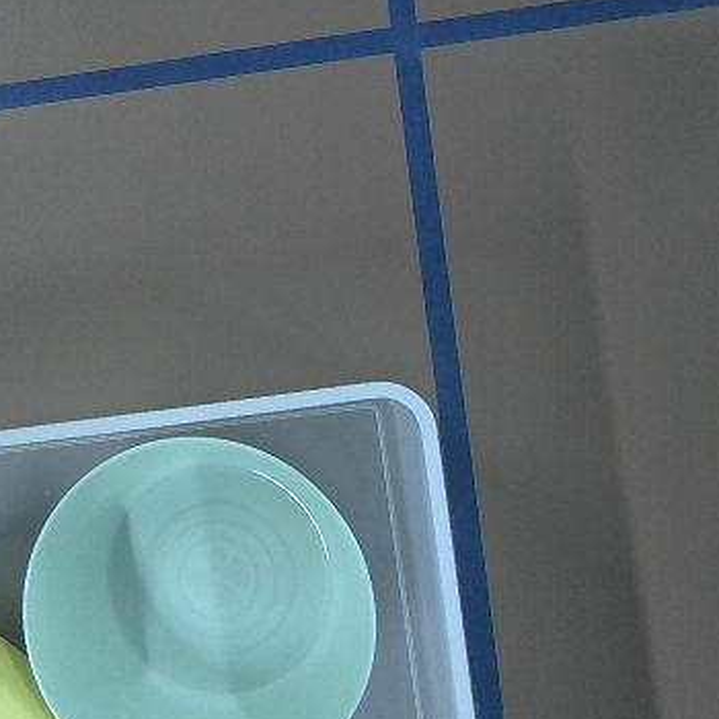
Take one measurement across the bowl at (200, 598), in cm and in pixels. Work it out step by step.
Real span ≈ 12.1 cm
Edge pixels: (21, 600), (372, 600)
Span in the image = 372 - 21 = 351 px
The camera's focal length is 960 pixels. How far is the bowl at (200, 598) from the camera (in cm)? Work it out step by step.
Distance from the camera = focal length × real span / span in the image = 960 × 12.1 / 351 = 33.1 cm
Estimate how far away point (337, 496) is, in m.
0.36
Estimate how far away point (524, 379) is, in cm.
35.4
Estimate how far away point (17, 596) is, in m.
0.37
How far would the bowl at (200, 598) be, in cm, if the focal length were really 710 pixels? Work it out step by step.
Distance from the camera = focal length × real span / span in the image = 710 × 12.1 / 351 = 24.5 cm
